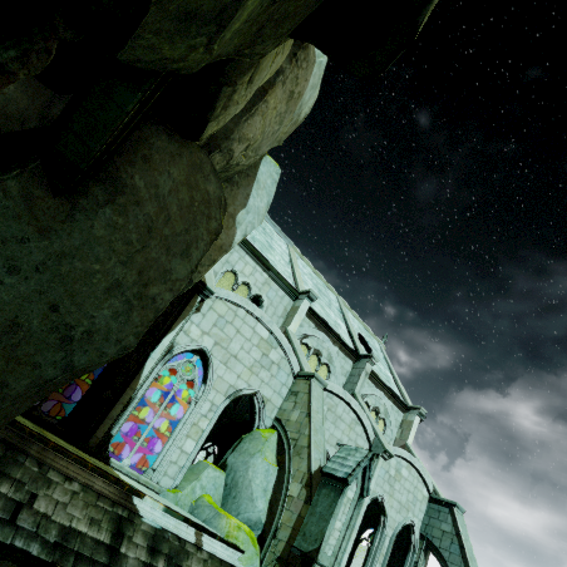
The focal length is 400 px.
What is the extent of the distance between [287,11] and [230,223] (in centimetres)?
687

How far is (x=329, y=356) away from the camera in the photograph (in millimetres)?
22982

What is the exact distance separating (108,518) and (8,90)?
8.61 meters

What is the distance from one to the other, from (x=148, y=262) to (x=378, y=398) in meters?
21.6

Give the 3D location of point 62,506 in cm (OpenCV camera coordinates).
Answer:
(-470, 475, 810)

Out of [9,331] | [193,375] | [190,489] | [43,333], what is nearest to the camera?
[9,331]

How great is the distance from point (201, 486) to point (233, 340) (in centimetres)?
516

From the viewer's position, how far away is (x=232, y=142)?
28.9 ft

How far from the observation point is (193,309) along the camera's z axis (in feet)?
45.7

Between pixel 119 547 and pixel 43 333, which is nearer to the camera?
pixel 43 333

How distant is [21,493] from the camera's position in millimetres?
7635

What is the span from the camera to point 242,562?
431 inches

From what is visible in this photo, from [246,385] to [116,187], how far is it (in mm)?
10972

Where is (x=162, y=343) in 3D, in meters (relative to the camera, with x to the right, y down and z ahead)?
(-3.96, 1.98, 12.89)

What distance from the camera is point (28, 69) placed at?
300 centimetres

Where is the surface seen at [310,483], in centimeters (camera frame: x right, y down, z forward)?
(85, 628, 1225)

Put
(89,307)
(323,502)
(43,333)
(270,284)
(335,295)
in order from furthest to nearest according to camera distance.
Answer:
(335,295), (270,284), (323,502), (89,307), (43,333)

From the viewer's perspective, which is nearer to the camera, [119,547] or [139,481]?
[119,547]

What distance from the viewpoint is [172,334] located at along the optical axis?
1315cm

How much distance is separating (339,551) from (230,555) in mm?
3061

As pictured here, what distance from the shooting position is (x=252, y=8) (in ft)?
11.5

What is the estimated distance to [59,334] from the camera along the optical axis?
580cm
